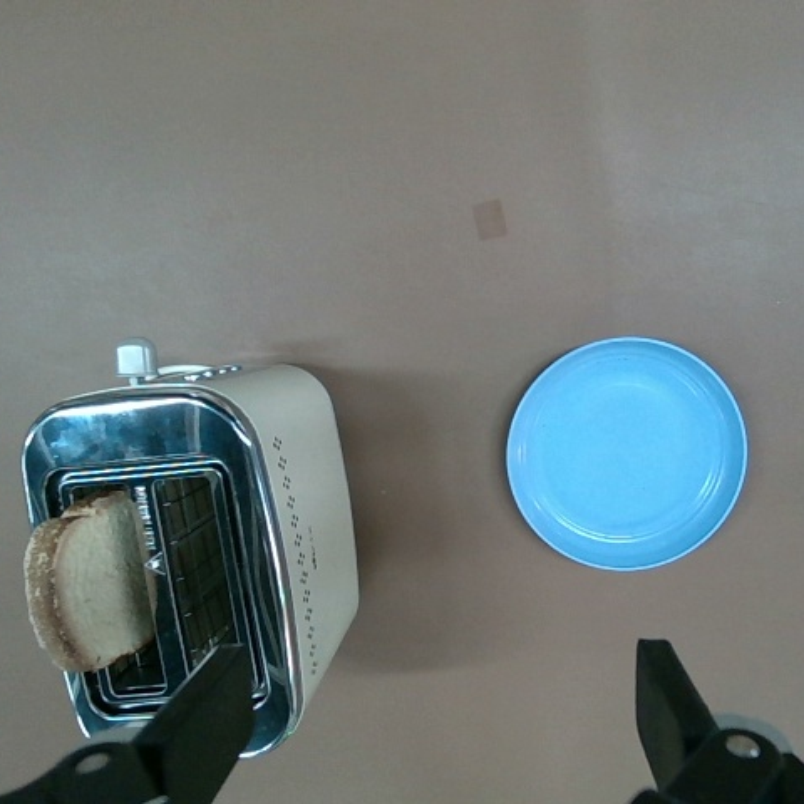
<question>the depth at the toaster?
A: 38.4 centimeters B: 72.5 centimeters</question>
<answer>A</answer>
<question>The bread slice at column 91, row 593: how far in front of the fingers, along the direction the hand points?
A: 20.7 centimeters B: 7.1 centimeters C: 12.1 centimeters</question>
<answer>A</answer>
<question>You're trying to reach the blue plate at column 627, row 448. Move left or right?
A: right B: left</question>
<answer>A</answer>
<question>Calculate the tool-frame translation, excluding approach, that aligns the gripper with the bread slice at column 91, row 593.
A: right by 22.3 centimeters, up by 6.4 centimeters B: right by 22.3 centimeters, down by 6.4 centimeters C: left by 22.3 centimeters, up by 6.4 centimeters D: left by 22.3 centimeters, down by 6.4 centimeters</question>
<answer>D</answer>
